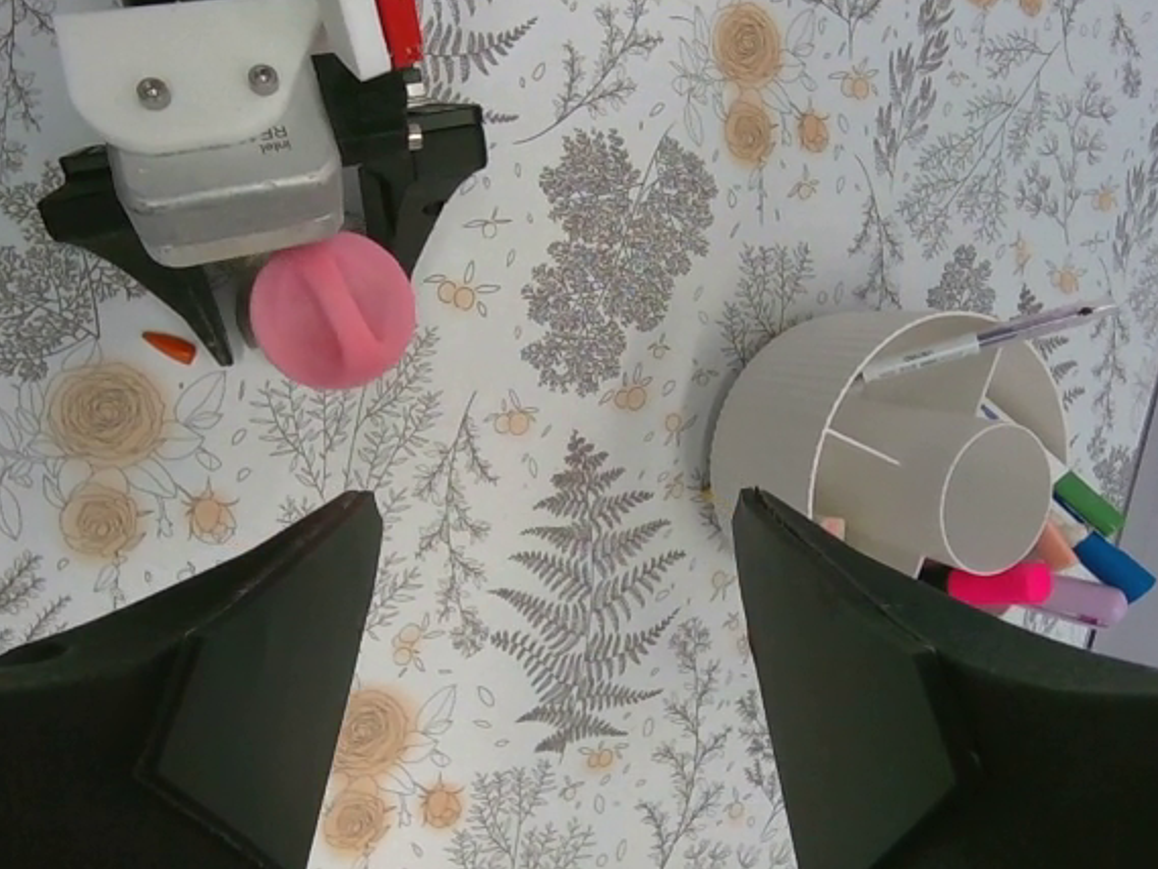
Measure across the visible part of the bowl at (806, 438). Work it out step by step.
Physical size ≈ 13.5 cm
Opposite edges: (730, 389), (1051, 472)
Apparent size = sqrt((1051 - 730)^2 + (472 - 389)^2) = 332 px
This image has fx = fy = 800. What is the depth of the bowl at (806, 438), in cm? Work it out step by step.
Depth = focal length * physical size / apparent size = 800 * 13.5 / 332 = 32.5 cm
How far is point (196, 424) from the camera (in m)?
0.312
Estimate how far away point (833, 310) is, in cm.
42.2
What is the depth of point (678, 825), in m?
0.422
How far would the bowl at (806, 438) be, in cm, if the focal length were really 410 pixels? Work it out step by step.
Depth = focal length * physical size / apparent size = 410 * 13.5 / 332 = 16.7 cm
